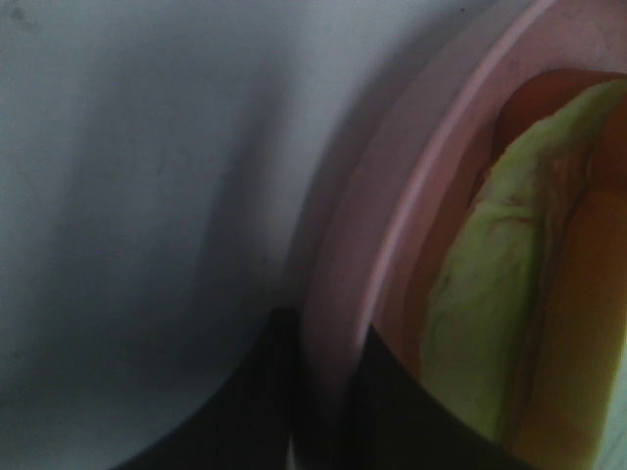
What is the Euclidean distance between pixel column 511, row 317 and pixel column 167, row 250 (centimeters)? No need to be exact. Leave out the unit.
9
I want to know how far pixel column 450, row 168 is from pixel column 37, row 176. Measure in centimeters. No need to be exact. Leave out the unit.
9
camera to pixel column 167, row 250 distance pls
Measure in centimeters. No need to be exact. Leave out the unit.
11
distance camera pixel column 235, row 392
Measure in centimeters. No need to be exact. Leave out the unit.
8
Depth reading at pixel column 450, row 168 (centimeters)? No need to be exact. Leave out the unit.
13
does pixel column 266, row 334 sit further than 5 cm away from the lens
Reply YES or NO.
YES.
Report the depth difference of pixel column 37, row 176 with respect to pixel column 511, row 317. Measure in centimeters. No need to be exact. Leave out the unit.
-4
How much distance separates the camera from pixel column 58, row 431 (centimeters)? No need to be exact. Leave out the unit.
10
